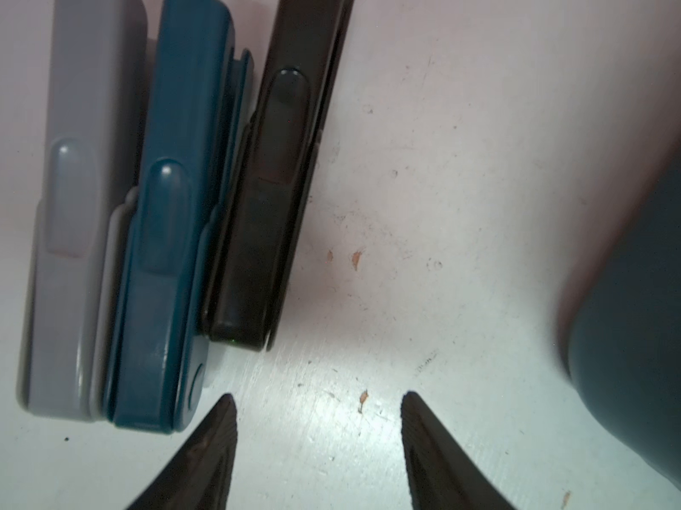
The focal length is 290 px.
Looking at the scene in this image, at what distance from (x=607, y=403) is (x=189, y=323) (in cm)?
17.2

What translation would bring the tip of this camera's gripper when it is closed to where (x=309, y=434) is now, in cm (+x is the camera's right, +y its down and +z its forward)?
(-0.6, 3.0, 4.0)

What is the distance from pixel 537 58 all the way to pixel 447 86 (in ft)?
0.147

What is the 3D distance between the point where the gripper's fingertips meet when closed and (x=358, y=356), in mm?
45

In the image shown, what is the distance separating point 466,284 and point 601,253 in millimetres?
71

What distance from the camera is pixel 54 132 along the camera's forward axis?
7.9 cm

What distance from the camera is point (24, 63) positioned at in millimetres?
103

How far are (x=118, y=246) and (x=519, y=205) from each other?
0.169 metres

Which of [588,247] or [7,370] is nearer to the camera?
[7,370]

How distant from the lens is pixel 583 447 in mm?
162

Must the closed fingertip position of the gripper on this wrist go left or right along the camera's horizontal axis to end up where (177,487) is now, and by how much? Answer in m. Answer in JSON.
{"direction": "left", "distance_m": 0.026}

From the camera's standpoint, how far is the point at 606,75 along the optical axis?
14.7 cm

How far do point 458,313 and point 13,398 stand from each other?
20.3 cm

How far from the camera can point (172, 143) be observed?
8.5cm

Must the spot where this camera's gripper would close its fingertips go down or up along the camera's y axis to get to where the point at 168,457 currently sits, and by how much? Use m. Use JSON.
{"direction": "down", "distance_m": 0.037}

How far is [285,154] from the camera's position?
0.300 ft

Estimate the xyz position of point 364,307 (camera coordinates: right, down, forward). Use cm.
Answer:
(1.0, 2.3, 13.6)

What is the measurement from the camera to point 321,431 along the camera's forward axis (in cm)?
13.6

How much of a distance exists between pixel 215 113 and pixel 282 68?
2.6 centimetres

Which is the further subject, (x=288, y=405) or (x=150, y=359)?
(x=288, y=405)

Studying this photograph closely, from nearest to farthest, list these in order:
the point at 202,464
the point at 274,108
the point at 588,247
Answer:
the point at 202,464 < the point at 274,108 < the point at 588,247

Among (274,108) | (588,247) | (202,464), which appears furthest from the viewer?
(588,247)

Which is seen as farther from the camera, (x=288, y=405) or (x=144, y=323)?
(x=288, y=405)

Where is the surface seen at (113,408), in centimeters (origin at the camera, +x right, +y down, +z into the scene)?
(-8.0, 5.0, 9.3)

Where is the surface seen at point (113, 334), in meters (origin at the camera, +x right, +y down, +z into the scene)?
(-0.077, 0.025, 0.090)

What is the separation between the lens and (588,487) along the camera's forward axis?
16.4cm

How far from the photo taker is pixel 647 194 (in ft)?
0.510
